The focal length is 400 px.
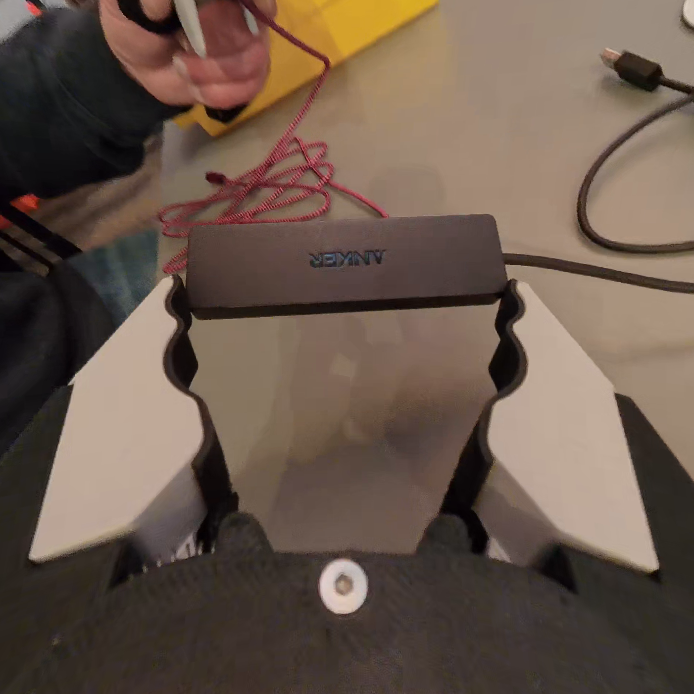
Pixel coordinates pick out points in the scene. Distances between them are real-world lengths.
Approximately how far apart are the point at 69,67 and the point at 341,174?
0.678ft

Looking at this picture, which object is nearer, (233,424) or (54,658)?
(54,658)

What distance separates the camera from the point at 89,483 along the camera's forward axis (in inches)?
2.64

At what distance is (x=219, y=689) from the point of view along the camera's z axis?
4.5 cm

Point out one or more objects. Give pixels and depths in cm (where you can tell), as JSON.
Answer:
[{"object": "black hub", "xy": [342, 262], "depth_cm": 13.1}, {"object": "red cable", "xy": [258, 187]}]

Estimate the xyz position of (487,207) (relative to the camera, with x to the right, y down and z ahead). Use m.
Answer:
(0.082, -0.084, 0.229)

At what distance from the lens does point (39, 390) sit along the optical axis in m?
0.265

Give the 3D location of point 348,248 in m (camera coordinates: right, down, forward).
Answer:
(0.000, -0.034, 0.132)

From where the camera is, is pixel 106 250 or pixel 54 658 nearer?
pixel 54 658

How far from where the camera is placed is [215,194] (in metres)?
0.343

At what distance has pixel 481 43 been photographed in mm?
298

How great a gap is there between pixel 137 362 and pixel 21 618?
0.049 m

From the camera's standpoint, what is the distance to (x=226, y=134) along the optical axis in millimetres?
410

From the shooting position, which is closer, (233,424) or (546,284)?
(546,284)

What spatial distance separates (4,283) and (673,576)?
40.1cm

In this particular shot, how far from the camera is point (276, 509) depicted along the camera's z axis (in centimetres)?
20.2

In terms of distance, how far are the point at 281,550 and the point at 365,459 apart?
2.20 inches

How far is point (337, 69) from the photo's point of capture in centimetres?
37.5
